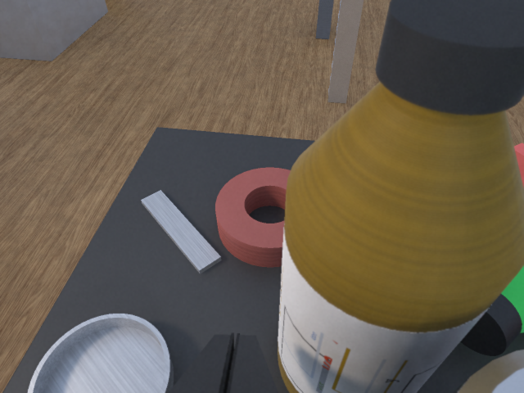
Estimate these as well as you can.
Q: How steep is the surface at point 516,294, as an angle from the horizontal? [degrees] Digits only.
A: 33
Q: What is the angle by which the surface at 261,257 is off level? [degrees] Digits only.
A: 90
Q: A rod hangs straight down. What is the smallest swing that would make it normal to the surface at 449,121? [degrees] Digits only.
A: 90
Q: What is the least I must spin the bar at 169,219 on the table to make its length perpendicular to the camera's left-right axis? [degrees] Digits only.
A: 39
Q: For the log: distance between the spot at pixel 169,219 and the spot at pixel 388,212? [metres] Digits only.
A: 0.187
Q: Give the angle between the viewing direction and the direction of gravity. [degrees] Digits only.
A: 44
